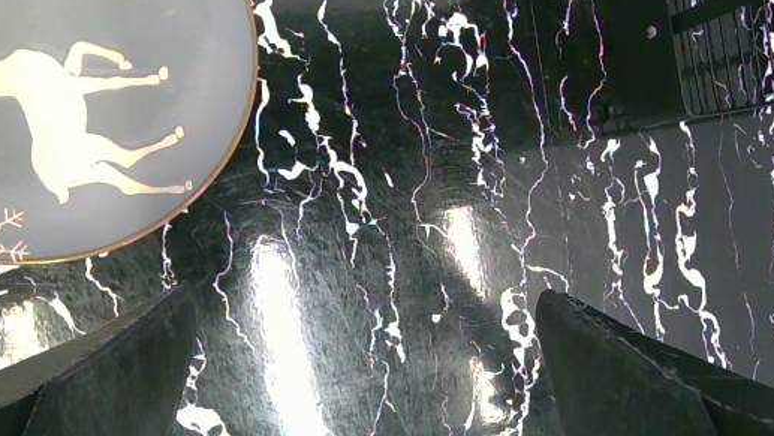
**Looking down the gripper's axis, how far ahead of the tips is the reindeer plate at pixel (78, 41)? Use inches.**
About 7.0 in

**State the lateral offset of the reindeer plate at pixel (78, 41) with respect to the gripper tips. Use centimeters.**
Left by 15.0 cm

